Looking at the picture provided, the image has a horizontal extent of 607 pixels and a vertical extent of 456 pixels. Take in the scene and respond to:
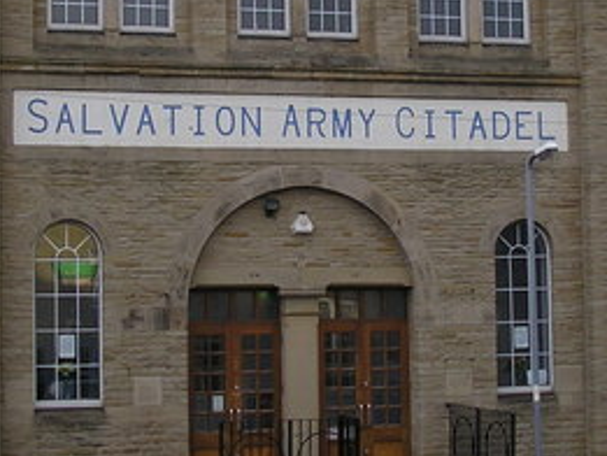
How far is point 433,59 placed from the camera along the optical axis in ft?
70.2

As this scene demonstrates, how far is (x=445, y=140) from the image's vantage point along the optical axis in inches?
838

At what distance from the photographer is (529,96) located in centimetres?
2168

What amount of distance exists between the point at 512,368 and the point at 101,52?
731 cm

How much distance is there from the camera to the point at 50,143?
1973 centimetres

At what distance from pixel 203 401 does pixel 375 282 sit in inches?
112

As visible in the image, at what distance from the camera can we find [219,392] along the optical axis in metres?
20.6

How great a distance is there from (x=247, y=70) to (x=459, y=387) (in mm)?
5250

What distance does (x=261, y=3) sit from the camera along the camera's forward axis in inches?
823

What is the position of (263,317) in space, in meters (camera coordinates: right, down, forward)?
(-0.54, 1.22, 20.85)

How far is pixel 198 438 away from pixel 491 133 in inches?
232

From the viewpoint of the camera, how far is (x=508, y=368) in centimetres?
2170

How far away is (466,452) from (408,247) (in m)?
2.89

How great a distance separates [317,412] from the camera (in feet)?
68.2

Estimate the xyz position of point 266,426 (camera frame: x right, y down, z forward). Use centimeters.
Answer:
(-50, 267, 2068)

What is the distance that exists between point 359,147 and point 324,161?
1.77 ft

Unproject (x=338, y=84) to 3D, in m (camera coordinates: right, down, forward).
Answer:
(0.48, -1.97, 20.86)

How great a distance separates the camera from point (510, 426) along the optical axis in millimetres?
20337
